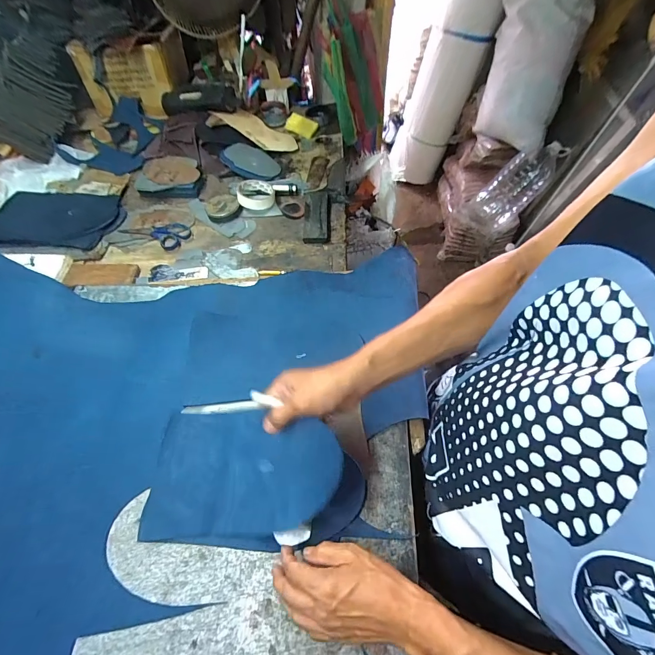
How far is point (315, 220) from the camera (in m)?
0.755
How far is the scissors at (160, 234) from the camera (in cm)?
77.9
